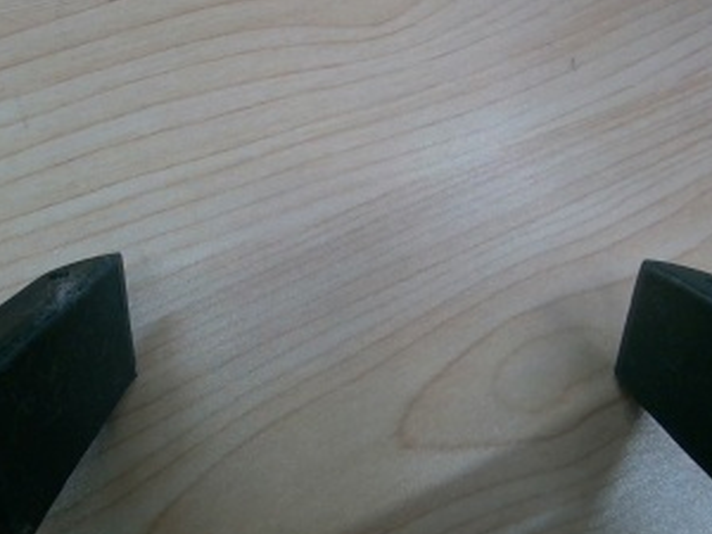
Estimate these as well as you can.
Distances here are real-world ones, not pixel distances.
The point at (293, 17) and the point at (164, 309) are 8.5 centimetres apart.
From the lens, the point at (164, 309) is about 10.0 centimetres away.
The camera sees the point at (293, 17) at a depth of 13.4 centimetres.
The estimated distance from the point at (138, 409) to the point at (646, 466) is 9.1 centimetres.
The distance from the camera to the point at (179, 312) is 10.0 centimetres.
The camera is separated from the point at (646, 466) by 9.4 centimetres.
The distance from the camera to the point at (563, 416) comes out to 9.6 centimetres.
